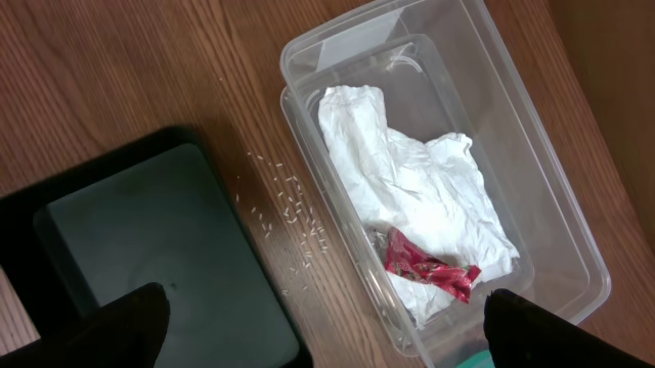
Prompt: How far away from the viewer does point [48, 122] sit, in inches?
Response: about 12.5 inches

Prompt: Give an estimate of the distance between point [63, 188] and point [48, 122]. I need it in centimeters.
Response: about 6.8 centimeters

